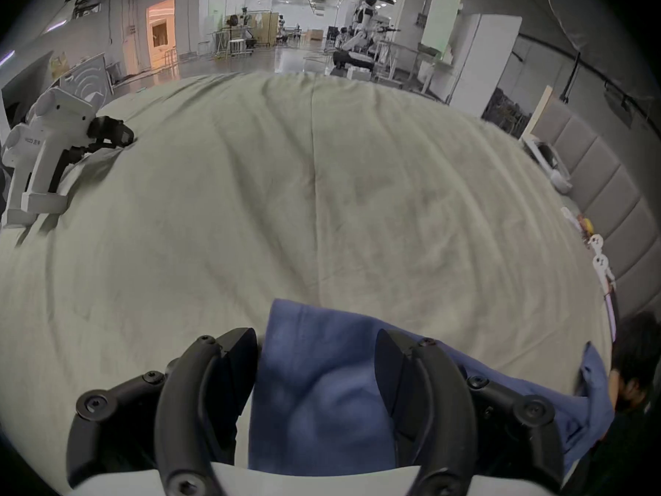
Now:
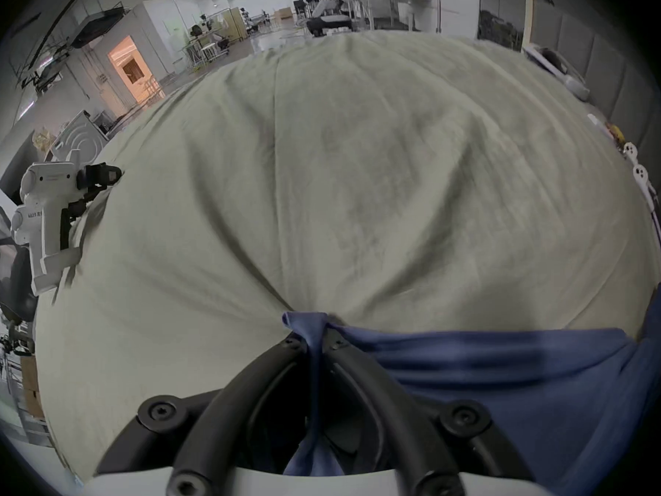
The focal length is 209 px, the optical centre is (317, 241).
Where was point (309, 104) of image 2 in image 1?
[344, 152]
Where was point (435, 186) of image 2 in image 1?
[432, 252]
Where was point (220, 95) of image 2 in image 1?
[256, 104]
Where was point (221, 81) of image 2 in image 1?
[256, 88]
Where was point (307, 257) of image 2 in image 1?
[341, 283]
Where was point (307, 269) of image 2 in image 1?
[340, 293]
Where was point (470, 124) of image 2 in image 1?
[461, 210]
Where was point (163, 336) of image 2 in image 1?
[181, 326]
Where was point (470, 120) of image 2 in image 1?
[462, 206]
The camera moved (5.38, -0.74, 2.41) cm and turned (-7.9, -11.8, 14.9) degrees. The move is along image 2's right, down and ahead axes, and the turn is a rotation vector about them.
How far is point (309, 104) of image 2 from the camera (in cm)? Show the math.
Match in image 1: (344, 152)
Lens distortion: too large to triangulate
Depth by eye ≈ 18.6 cm
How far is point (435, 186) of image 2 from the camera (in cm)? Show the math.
Match in image 1: (432, 252)
Lens distortion: too large to triangulate
Depth by eye ≈ 11.5 cm
